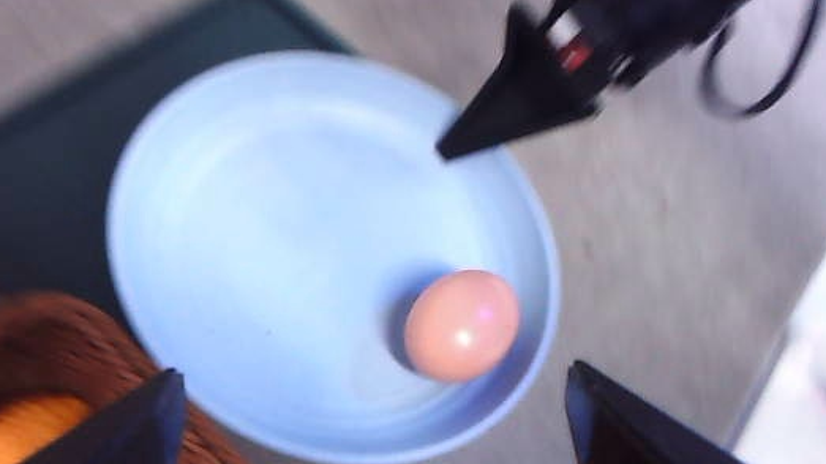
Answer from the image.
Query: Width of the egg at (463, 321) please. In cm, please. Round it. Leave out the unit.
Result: 5
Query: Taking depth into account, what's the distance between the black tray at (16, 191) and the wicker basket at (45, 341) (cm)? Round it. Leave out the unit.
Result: 12
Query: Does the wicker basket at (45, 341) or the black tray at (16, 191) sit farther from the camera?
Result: black tray
